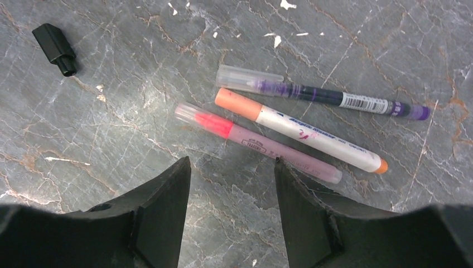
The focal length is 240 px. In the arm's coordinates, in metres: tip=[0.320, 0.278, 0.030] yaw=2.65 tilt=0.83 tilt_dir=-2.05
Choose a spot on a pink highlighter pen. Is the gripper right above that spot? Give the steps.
Pink highlighter pen: at (189, 114)
Where the gripper would land: (233, 156)
Offset right in the image: about -0.029 m
Offset up in the image: about 0.030 m
Image right, in the arm's axes = (cos(yaw), sin(yaw)) = (cos(2.65), sin(2.65)) = (-0.882, 0.472)
Image up, in the arm's axes = (-sin(yaw), cos(yaw)) = (-0.472, -0.882)
Move = offset right * image right + offset up * image up = -0.029 * (-0.882, 0.472) + 0.030 * (-0.472, -0.882) = (0.011, -0.040) m
Goal = tip + move = (0.320, 0.278) + (0.011, -0.040) = (0.331, 0.238) m
Length of the move = sqrt(0.011^2 + (-0.040)^2) = 0.041 m
Lined up (within 0.02 m)? 0.041 >= 0.02, so no
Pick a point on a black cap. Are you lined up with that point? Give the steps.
Black cap: at (48, 33)
Where the gripper would land: (233, 156)
Offset right in the image: about -0.121 m
Offset up in the image: about 0.082 m
Image right, in the arm's axes = (cos(yaw), sin(yaw)) = (cos(2.65), sin(2.65)) = (-0.882, 0.472)
Image up, in the arm's axes = (-sin(yaw), cos(yaw)) = (-0.472, -0.882)
Move = offset right * image right + offset up * image up = -0.121 * (-0.882, 0.472) + 0.082 * (-0.472, -0.882) = (0.068, -0.129) m
Goal = tip + move = (0.320, 0.278) + (0.068, -0.129) = (0.388, 0.149) m
Length of the move = sqrt(0.068^2 + (-0.129)^2) = 0.146 m
Lined up (within 0.02 m)? 0.146 >= 0.02, so no
